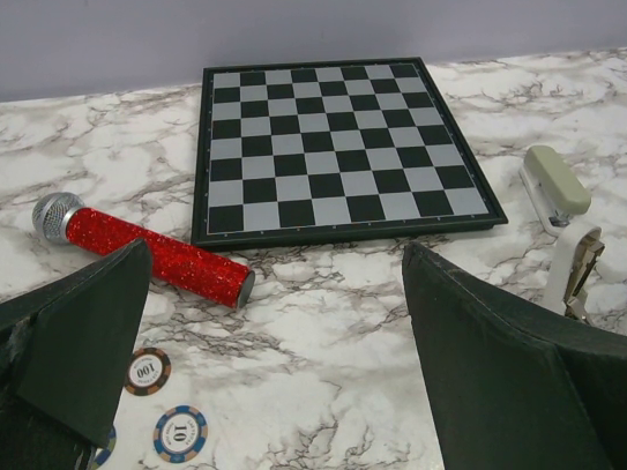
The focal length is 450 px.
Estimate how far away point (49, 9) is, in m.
0.562
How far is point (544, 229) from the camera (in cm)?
47.1
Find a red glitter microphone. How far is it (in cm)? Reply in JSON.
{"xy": [64, 221], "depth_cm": 42.9}
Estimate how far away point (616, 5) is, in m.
0.674
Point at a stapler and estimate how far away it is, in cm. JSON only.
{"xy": [559, 198], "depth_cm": 44.4}
